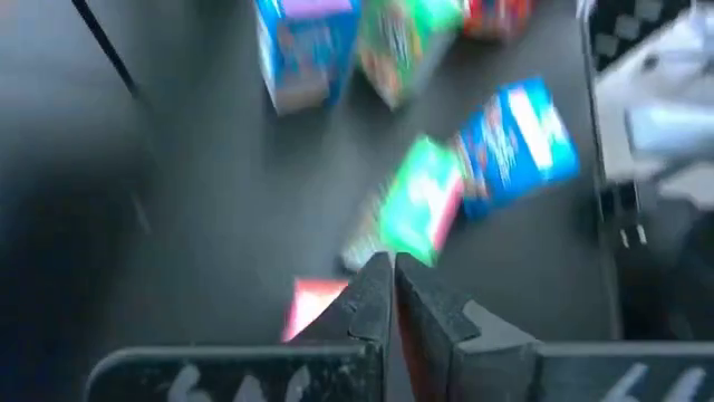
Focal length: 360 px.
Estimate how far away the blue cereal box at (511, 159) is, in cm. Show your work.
Physical span ≈ 8.3 cm
Edge pixels: (487, 104), (526, 193)
Apparent span = √((526 - 487)² + (193 - 104)²) = 97 px
Distance = focal length · physical span / apparent span = 360 · 8.3 / 97 = 30.8 cm
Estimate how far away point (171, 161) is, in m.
0.329
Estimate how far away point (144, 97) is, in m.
0.342
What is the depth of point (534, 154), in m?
0.274
